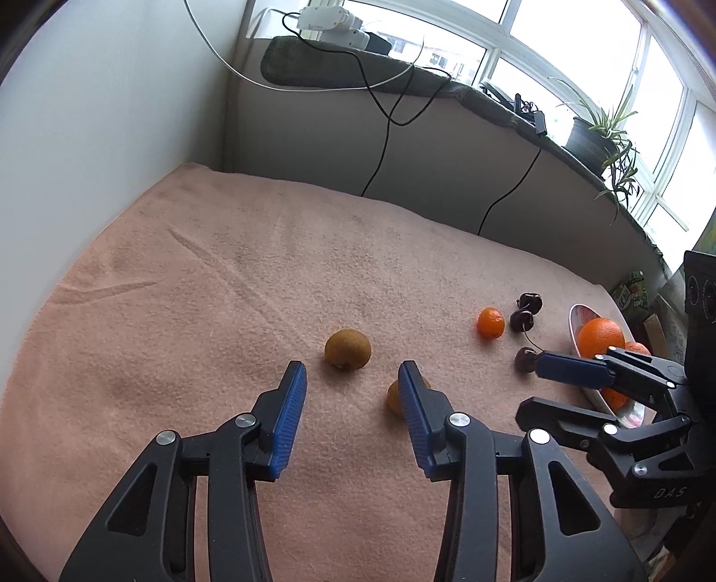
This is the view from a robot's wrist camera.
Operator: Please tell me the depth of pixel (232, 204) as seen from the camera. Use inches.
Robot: about 9.9 in
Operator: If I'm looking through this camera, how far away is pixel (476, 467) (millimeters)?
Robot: about 57 mm
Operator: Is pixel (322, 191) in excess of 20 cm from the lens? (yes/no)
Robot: yes
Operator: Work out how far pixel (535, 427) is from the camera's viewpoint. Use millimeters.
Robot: about 98 mm
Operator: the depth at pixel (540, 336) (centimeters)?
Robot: about 24.7 cm
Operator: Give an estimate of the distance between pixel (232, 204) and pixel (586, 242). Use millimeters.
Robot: about 770 mm
